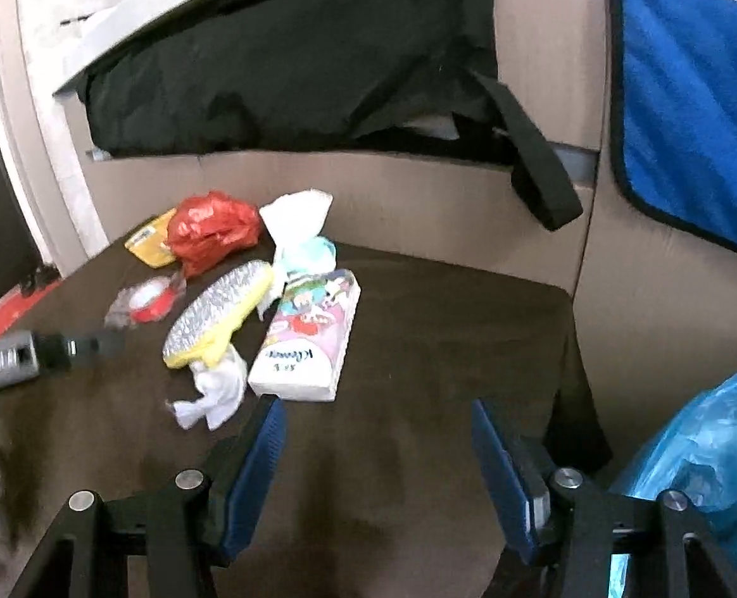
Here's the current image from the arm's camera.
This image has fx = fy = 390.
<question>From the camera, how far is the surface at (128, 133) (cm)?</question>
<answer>46.1 centimeters</answer>
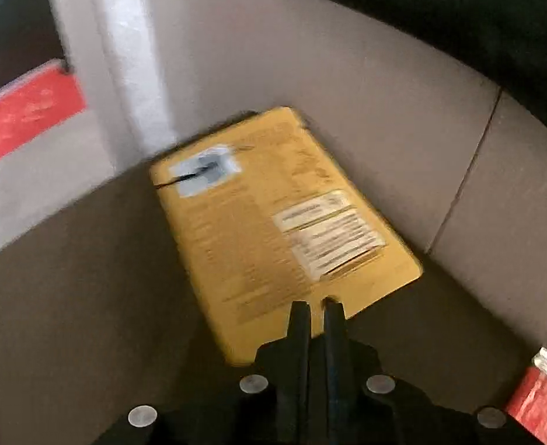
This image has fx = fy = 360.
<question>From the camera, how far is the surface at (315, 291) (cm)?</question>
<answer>15.7 centimeters</answer>
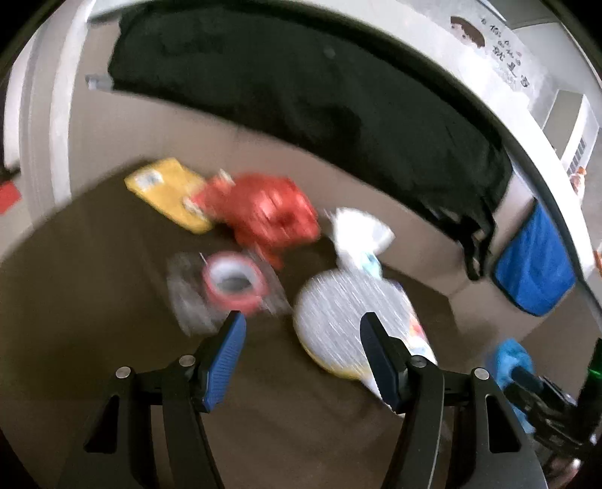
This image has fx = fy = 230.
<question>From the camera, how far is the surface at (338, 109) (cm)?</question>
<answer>21.8 centimeters</answer>
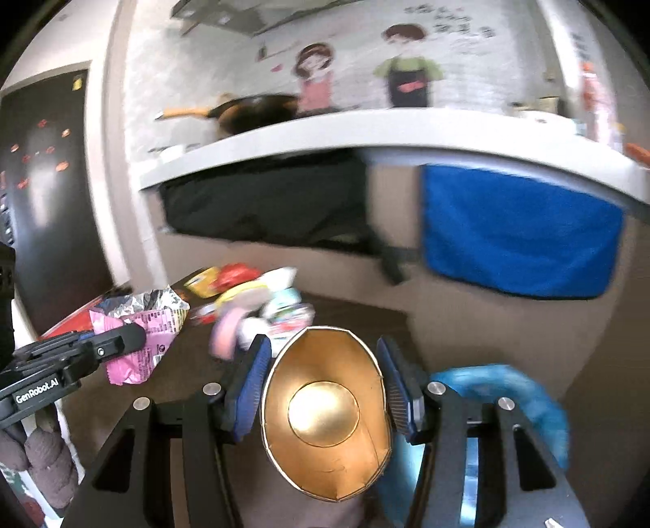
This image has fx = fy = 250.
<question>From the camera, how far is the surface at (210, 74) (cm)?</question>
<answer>81.0 centimeters</answer>
